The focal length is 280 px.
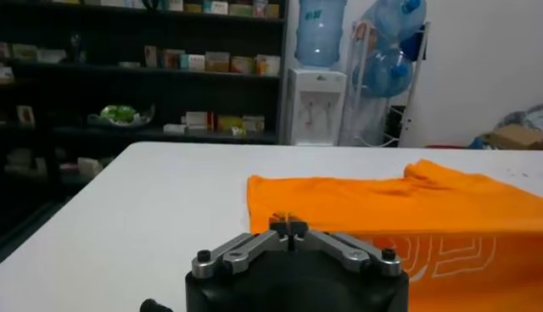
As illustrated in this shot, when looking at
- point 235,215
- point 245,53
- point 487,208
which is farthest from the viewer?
point 245,53

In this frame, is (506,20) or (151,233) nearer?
(151,233)

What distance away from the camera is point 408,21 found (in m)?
1.418

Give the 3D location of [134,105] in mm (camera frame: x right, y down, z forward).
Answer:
(-908, -364, 1843)

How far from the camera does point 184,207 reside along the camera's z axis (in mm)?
410

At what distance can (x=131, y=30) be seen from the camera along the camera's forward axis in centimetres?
170.1

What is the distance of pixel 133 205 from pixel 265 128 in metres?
1.560

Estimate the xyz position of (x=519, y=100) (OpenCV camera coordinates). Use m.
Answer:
(1.843, -0.446, 2.062)

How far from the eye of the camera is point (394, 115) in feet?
6.245

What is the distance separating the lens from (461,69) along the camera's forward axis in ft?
6.395

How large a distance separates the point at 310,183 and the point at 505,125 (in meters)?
2.365

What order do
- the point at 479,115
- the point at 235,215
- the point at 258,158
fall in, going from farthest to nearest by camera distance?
the point at 479,115 > the point at 258,158 > the point at 235,215

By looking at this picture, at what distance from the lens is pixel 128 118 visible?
163.5 centimetres

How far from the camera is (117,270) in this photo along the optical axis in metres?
0.294

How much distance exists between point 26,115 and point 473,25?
2.919 meters

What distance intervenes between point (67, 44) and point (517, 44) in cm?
295.2

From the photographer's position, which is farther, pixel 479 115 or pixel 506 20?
pixel 479 115

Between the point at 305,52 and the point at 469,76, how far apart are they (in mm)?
1279

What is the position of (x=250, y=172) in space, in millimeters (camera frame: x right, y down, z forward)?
(-39, 22, 527)

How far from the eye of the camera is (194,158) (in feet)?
1.868

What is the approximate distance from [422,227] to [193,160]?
41.5cm

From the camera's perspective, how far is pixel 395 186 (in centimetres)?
49.5

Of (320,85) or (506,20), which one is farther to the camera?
(506,20)
